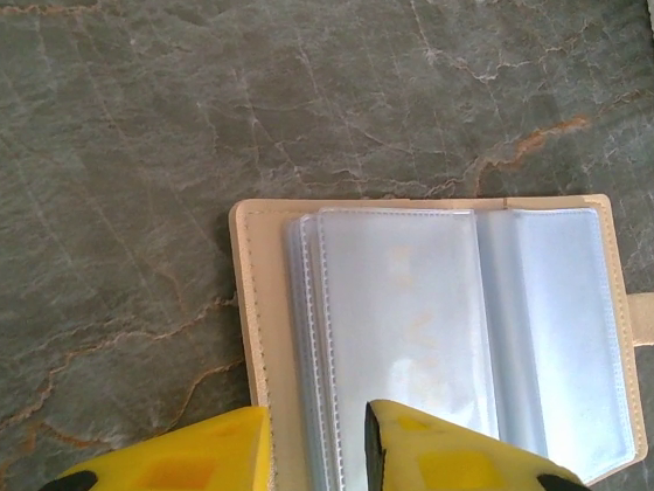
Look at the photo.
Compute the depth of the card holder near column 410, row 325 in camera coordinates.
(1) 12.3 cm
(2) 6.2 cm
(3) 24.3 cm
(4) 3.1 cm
1

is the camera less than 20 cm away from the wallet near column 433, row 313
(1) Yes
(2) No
1

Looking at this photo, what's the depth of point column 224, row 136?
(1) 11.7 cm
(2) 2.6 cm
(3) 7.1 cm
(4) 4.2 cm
1

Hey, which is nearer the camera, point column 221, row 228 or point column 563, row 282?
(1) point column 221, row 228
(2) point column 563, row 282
1

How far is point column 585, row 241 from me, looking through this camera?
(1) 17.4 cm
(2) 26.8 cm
1

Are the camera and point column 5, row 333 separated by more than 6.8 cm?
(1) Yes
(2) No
1

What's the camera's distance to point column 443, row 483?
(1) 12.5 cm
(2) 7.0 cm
2

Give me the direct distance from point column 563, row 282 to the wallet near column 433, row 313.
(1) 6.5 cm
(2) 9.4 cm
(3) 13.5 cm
1

